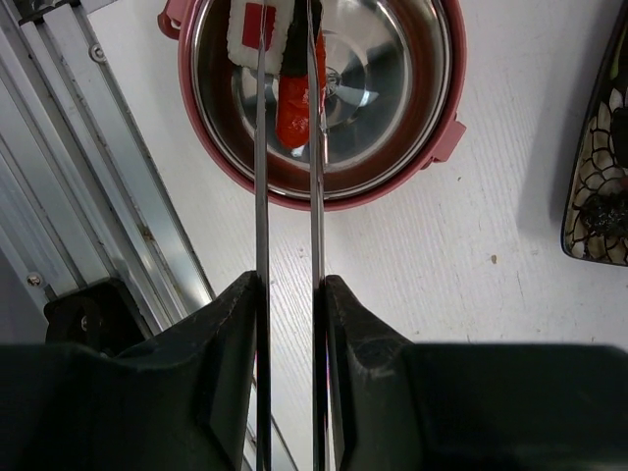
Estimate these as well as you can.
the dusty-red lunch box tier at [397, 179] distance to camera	20.4 cm
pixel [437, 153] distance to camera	20.1 cm
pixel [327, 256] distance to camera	28.9 cm
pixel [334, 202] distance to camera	21.4 cm
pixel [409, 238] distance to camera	28.1 cm
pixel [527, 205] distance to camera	27.0 cm
